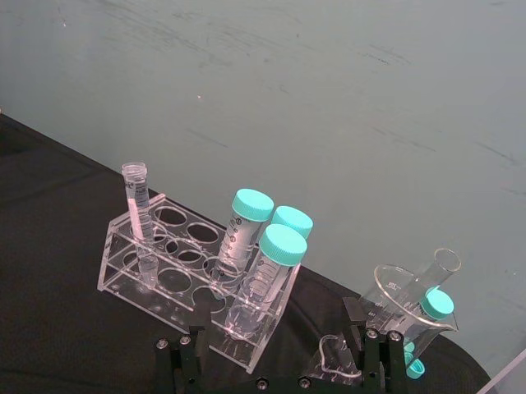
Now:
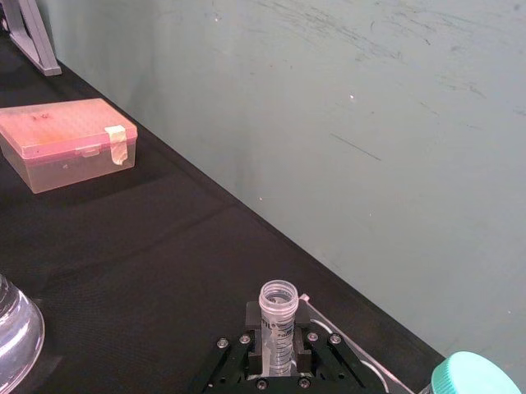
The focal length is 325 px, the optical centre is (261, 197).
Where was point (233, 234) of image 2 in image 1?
[105, 190]
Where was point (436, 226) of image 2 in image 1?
[274, 195]
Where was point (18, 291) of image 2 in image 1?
out of view
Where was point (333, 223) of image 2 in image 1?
[196, 208]
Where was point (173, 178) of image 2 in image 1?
[41, 152]
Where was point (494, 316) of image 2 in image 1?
[320, 257]
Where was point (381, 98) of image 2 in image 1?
[221, 97]
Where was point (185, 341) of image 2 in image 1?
[73, 254]
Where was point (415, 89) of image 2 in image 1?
[245, 90]
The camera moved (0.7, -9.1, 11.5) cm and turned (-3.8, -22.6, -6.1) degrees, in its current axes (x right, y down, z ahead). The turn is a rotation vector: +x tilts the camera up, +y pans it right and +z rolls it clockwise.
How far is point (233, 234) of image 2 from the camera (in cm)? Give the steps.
Same point in image 1: (105, 190)
Lens distortion: small
Corrected for the turn = (105, 190) rotated by (3.8, 22.6, 6.1) degrees = (246, 161)
Shift in y = 161 - 234 = -73 px
Pixels from centre = 161 - 197 = -36 px
Depth = (focal length · move down - pixels from centre · move ahead) / shift = (325 · (-9.1) - (-36) · 11.5) / (-73) = (-2957.5 - (-414)) / (-73) = -2543.5 / (-73) = 34.8 cm
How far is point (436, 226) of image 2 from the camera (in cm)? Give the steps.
Same point in image 1: (274, 195)
Lens distortion: small
Corrected for the turn = (274, 195) rotated by (3.8, 22.6, 6.1) degrees = (413, 181)
Shift in y = 181 - 226 = -45 px
Pixels from centre = 181 - 197 = -16 px
Depth = (focal length · move down - pixels from centre · move ahead) / shift = (325 · (-9.1) - (-16) · 11.5) / (-45) = (-2957.5 - (-184)) / (-45) = -2773.5 / (-45) = 61.6 cm
